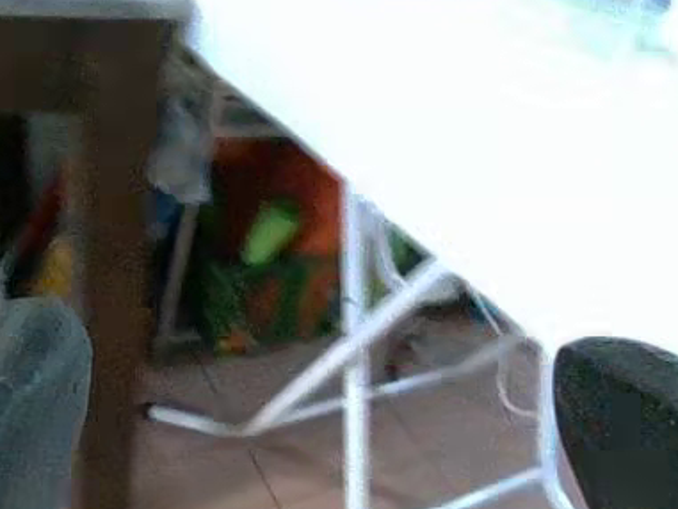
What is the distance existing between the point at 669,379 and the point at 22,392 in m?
0.071

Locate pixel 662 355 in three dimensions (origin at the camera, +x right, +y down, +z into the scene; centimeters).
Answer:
(3.9, 1.2, 9.1)

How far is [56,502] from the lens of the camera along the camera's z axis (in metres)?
0.083

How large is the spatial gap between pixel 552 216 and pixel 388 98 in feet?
0.422

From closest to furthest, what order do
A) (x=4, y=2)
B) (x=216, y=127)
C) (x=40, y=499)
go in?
(x=40, y=499) → (x=4, y=2) → (x=216, y=127)

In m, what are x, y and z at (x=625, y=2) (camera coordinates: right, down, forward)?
(0.323, -0.285, 0.872)

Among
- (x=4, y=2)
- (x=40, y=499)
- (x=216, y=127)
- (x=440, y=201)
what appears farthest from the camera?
(x=216, y=127)

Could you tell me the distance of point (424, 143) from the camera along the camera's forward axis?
0.377m

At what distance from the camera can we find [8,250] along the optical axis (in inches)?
40.34

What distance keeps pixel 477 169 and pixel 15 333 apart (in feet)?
1.000

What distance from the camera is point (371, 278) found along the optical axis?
0.800m

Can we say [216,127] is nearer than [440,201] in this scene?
No

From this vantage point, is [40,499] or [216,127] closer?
[40,499]

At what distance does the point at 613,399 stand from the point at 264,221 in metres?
0.927

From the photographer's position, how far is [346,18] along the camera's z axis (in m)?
0.549

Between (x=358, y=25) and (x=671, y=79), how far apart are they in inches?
9.78

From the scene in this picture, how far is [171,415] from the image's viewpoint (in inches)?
39.22

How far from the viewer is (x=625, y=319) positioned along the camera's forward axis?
282mm

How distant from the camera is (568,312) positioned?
29.3 centimetres

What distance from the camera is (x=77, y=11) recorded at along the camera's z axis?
468mm

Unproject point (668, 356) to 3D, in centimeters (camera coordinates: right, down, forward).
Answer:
(4.0, 1.3, 9.1)

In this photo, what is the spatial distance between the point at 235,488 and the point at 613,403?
97.5 centimetres

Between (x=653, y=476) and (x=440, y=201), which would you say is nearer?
(x=653, y=476)
